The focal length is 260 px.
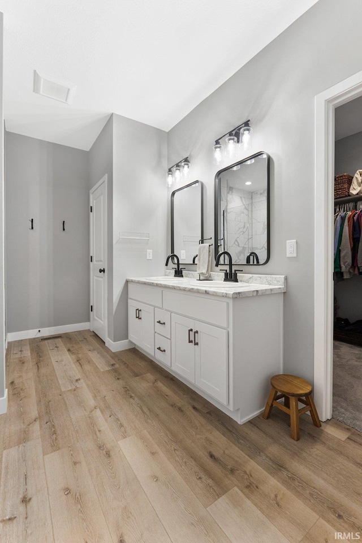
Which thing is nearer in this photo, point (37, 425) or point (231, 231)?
point (37, 425)

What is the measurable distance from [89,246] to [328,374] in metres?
3.41

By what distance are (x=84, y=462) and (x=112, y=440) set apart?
0.19m

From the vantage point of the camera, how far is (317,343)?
5.45 ft

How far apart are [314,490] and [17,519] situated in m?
1.25

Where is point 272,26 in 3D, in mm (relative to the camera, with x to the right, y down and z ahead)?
(646, -1721, 1811)

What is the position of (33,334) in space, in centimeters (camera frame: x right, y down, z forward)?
(-199, 85, 347)

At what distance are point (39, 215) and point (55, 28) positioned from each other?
220 cm

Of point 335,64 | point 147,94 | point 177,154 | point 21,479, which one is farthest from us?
point 177,154

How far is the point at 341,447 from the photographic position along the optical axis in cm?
142

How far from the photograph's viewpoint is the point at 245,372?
5.33ft

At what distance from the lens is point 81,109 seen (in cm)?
283

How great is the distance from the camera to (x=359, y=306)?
3498 millimetres

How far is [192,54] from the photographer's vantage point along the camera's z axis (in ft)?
6.81

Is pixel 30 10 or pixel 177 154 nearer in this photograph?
pixel 30 10

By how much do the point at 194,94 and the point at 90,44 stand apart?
1.00m

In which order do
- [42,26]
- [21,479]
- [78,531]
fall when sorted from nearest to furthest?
[78,531] → [21,479] → [42,26]

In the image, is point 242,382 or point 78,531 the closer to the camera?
point 78,531

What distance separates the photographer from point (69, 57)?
6.95 feet

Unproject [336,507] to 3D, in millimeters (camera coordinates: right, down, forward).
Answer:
(644, 974, 1064)

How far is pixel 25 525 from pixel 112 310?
2022 mm

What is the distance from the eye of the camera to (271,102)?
1926 millimetres

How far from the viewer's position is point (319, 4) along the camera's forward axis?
63.1 inches
